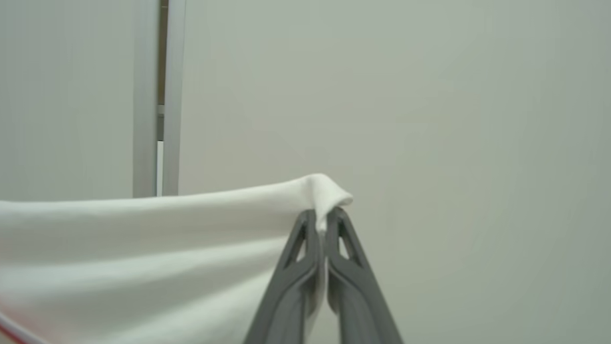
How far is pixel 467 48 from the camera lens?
0.581m

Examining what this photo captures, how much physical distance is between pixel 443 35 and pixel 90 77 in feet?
2.021

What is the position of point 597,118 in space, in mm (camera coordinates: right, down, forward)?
(540, -99, 593)

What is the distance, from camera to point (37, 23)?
0.570 meters

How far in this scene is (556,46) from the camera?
1.901ft

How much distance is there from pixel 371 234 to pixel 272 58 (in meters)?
0.362

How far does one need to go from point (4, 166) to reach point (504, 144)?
906 mm

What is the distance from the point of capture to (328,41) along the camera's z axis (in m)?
0.580

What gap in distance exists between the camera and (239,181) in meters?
0.593

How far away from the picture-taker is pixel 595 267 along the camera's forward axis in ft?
2.039

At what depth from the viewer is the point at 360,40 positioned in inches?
22.84

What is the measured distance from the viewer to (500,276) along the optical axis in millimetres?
620

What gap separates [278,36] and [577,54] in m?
0.534

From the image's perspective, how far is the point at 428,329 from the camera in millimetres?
625

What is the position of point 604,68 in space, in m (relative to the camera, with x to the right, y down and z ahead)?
(0.544, -0.188, 0.584)

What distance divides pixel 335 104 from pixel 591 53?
471mm

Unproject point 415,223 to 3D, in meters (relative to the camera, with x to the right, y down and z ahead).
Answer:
(0.207, 0.098, 0.608)

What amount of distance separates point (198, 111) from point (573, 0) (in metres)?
0.686
